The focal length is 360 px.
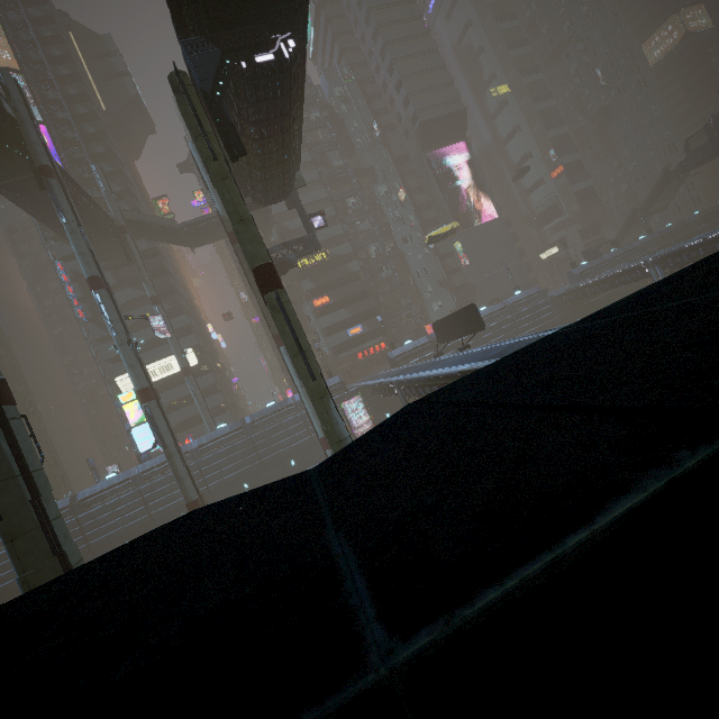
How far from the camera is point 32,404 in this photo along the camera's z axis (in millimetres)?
55438

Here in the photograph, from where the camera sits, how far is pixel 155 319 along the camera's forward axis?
50.9 meters

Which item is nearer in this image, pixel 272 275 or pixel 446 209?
pixel 272 275

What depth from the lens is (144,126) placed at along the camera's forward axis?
204 feet

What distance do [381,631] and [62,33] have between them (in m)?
82.1

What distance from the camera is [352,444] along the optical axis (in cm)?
127

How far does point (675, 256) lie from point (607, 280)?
7.23 metres

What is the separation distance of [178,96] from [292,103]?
7.19 metres

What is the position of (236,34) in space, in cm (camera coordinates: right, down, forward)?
(-504, -1334, 1474)

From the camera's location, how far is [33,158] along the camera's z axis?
86.9 ft

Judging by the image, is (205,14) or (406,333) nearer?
(205,14)

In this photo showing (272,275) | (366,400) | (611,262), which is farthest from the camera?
(611,262)

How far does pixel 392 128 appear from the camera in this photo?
62969mm

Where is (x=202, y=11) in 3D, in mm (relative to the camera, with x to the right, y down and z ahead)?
(-6038, -13397, 13852)

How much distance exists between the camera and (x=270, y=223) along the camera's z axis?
1999 inches

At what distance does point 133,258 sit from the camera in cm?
4153

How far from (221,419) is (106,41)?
6158 centimetres

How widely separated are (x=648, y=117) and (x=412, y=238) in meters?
61.8

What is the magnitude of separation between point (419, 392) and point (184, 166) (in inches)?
2317

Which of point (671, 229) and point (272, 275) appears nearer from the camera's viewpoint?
point (272, 275)

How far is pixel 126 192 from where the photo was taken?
51312 mm

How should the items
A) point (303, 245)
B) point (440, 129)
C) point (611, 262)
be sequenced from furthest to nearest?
point (440, 129), point (611, 262), point (303, 245)

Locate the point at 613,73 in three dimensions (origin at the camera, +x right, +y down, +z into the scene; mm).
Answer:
(52068, -58505, 73562)
